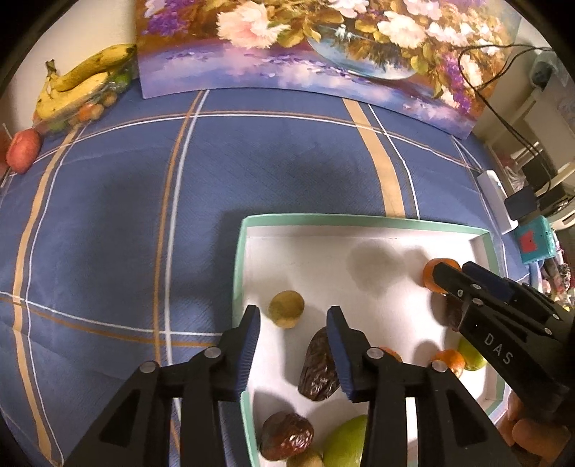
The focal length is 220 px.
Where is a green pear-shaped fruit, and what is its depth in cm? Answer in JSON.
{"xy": [346, 435], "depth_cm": 10.9}
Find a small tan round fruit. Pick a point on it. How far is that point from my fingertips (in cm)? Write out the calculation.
Where the fingertips would meet: pixel (290, 310), depth ≈ 13.1 cm
Small tan round fruit: pixel (286, 307), depth ≈ 13.9 cm
Ahead = object depth - fingertip depth = 13.9 - 13.1 = 0.8 cm
Right of the fingertips ≈ -0.2 cm
Down from the fingertips ≈ 0.0 cm
Distance = sqrt(ahead^2 + right^2 + down^2) = sqrt(0.8^2 + (-0.2)^2 + 0.0^2) = 0.8 cm
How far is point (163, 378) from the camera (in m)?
0.062
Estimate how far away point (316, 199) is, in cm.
18.6
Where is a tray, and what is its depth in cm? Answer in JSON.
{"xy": [364, 265], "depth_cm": 17.8}
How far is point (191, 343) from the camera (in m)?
0.137
